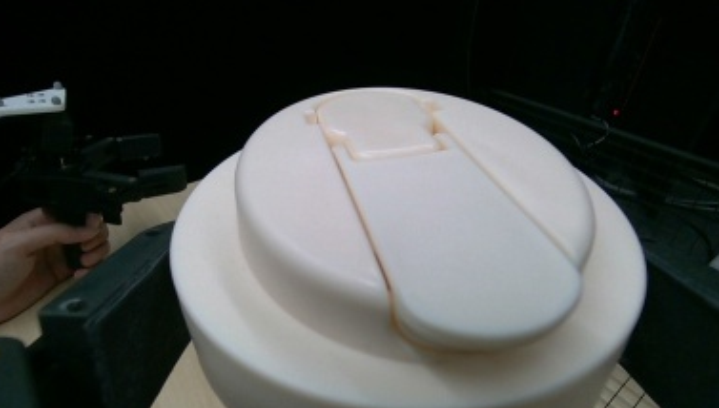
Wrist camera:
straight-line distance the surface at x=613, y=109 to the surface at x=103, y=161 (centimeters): 208.1
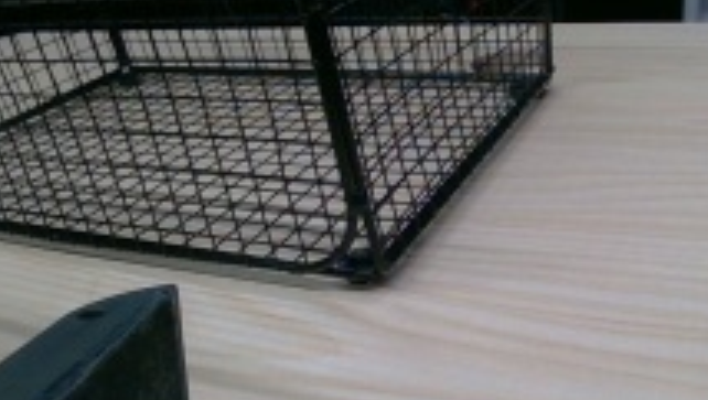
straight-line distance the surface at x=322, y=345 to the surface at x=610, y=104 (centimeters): 21.9
